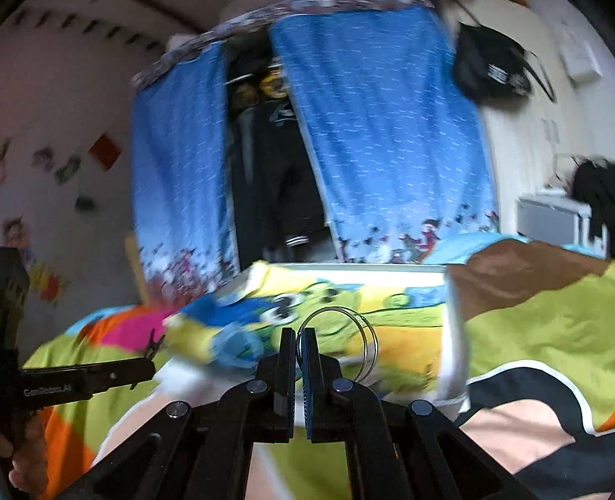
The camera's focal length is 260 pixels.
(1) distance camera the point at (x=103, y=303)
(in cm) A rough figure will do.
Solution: 165cm.
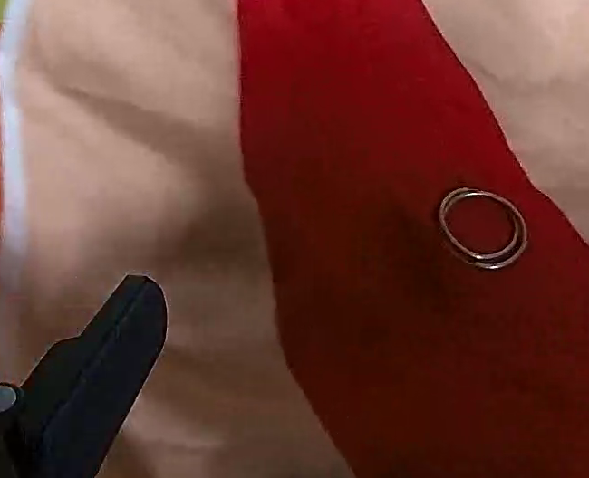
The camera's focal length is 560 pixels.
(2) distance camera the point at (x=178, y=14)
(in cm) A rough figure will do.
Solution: 17cm.
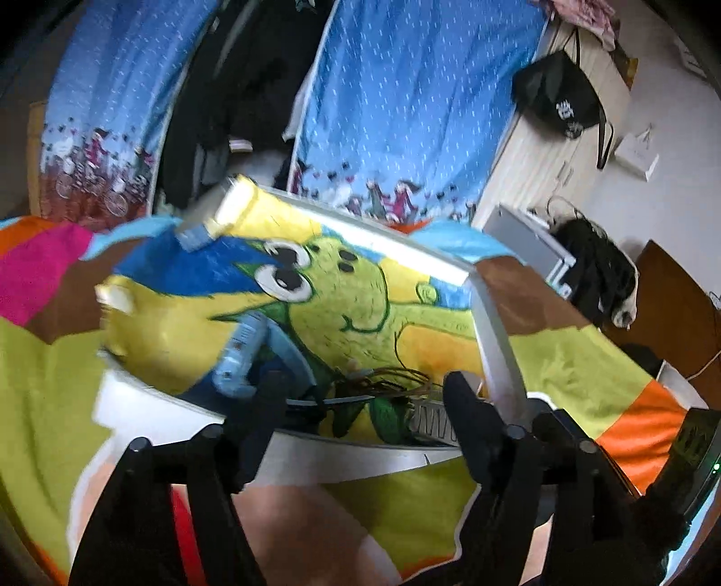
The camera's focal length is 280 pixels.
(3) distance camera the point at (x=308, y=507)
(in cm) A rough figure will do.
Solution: 14cm.
